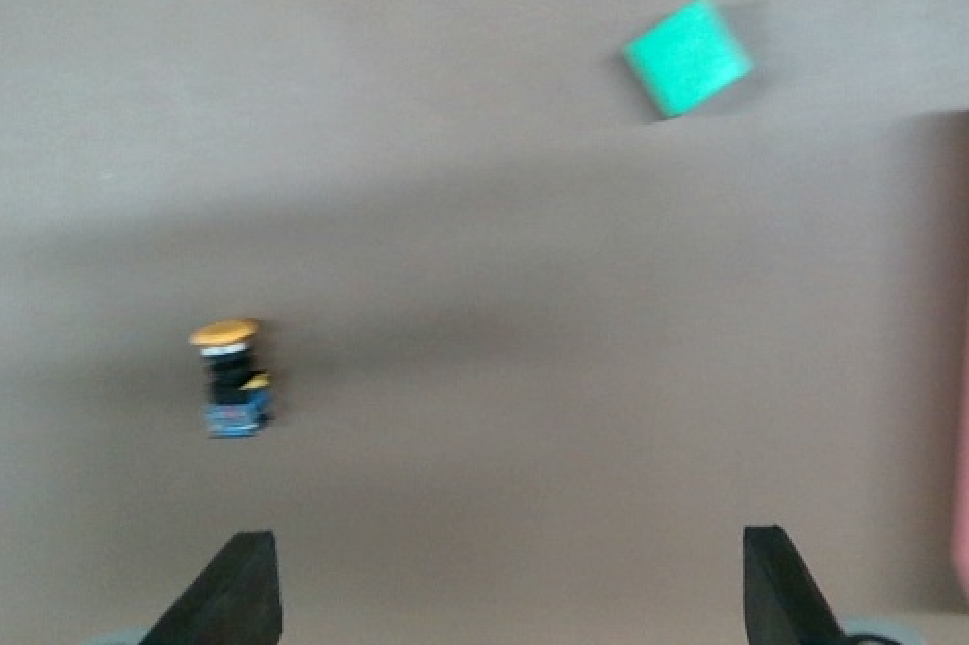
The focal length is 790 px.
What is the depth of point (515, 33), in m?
0.507
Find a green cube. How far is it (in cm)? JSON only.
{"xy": [688, 56], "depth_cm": 44.4}
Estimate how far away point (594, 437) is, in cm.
55.3
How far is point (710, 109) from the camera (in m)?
0.497
